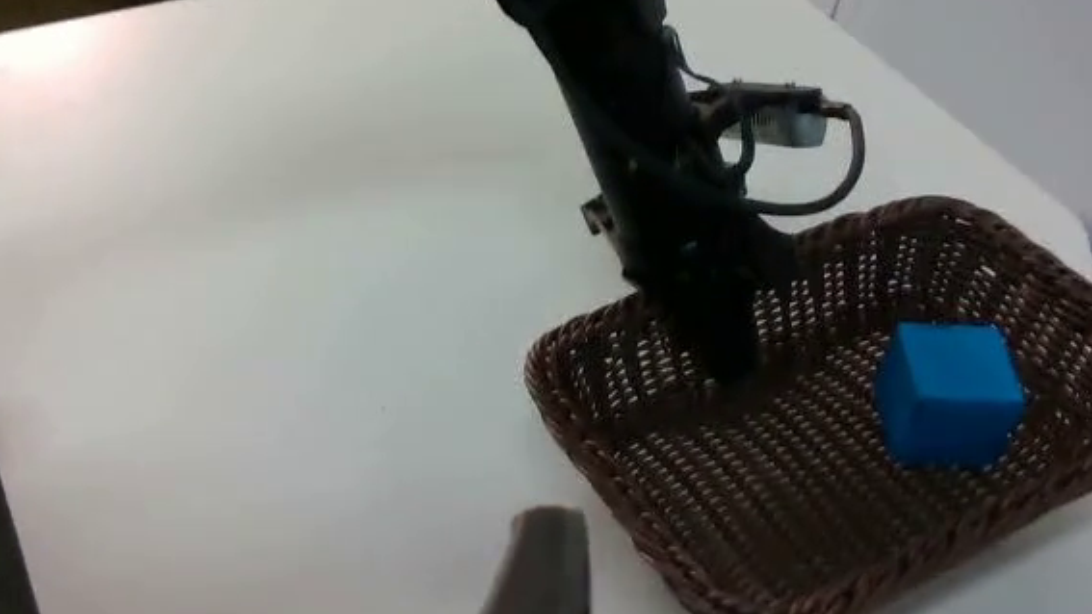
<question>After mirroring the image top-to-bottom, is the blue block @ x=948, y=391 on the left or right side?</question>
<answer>Right.</answer>
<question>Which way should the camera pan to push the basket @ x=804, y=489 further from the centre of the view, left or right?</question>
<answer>Left.</answer>
